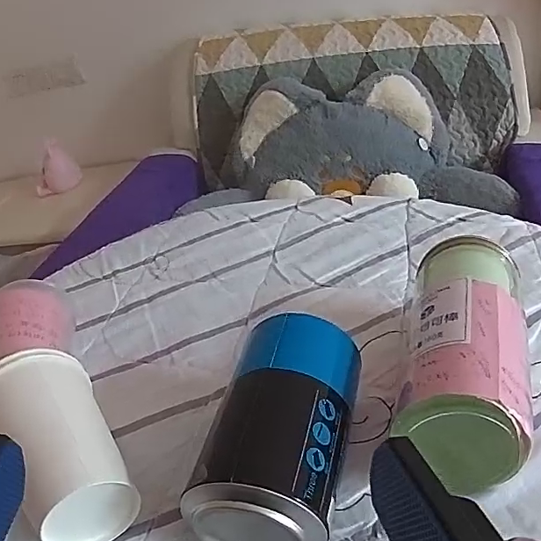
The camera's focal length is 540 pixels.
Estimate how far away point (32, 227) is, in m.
1.294
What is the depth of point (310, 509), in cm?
19.7
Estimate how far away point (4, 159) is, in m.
1.633
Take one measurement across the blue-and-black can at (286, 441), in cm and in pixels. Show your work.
Real span ≈ 6.0 cm
Edges: (217, 413), (341, 464)
Apparent span = √((341 - 217)² + (464 - 413)²) = 134 px
